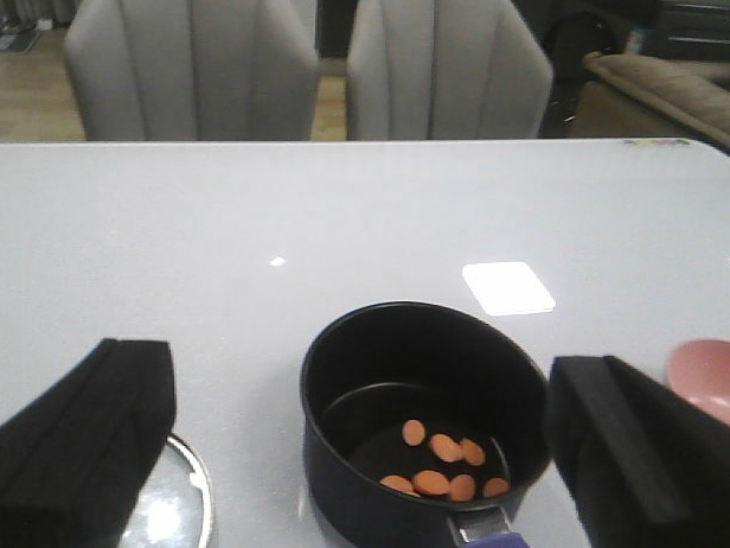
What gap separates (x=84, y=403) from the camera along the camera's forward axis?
0.088 m

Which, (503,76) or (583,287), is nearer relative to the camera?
(583,287)

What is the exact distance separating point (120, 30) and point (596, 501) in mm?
1159

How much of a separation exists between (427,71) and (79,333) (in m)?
0.977

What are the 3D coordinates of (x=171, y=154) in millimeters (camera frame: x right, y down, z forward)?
(-254, -156, 759)

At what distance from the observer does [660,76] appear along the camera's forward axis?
1487 millimetres

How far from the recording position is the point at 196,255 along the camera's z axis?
600 millimetres

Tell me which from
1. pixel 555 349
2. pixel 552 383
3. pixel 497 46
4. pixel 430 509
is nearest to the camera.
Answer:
pixel 552 383

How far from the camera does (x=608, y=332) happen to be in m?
0.580

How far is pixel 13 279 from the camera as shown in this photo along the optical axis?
542mm

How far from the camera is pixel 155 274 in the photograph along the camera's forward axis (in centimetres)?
57.0

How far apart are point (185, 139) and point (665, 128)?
1.141m

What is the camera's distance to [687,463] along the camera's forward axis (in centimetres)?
7.7

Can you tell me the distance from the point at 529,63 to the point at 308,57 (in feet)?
1.526

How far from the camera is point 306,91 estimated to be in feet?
3.706

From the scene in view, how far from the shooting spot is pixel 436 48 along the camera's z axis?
4.081 feet

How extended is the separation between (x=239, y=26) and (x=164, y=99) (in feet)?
0.670

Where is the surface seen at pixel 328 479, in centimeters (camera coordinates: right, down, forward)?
(-2.2, 12.5, 36.0)

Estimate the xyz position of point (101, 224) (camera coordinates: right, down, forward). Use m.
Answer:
(-0.281, -0.053, 0.623)

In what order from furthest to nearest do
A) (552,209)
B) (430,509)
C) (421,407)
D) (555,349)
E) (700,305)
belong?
(552,209), (700,305), (555,349), (421,407), (430,509)

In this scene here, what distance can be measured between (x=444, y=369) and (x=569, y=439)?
1.206 ft

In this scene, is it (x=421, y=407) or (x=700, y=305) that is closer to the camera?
(x=421, y=407)

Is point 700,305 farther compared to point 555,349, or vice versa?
point 700,305
